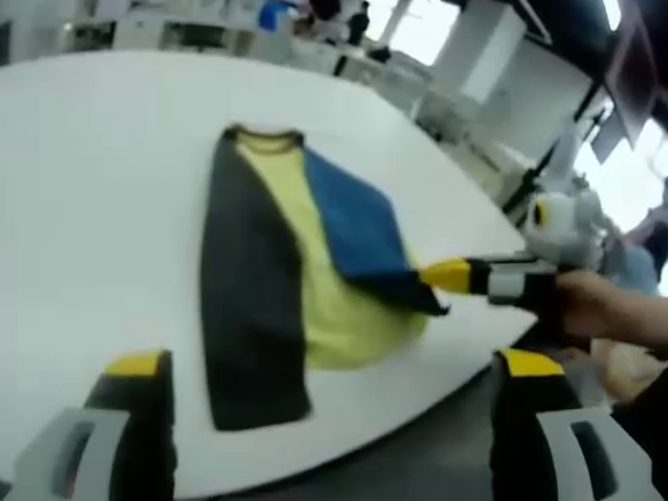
Operator: Which is nearer to the camera, would you say: the spot at column 176, row 89 or the spot at column 209, row 230? Tell me briefly.
Robot: Looks like the spot at column 209, row 230.
Operator: quick check: the spot at column 401, row 359 or the spot at column 334, row 390 closer to cam? Tell me briefly.
Robot: the spot at column 334, row 390
Operator: Say how far the spot at column 363, row 255 is from the spot at column 401, row 359. I need it in metres. Tell me briefly.
Robot: They're about 0.14 metres apart.
